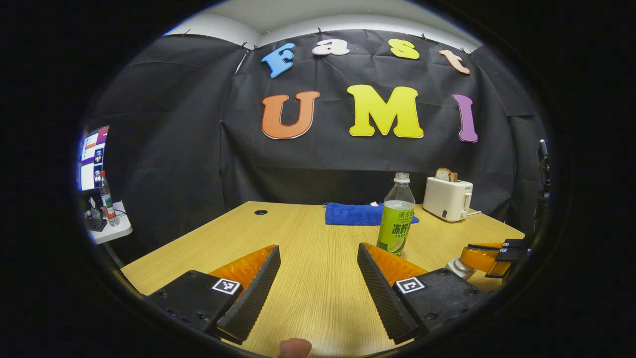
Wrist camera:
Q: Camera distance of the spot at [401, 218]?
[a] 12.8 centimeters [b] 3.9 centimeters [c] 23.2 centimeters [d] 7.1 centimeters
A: c
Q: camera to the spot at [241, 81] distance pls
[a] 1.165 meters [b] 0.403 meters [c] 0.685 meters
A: c
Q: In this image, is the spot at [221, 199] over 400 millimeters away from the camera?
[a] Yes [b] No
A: a
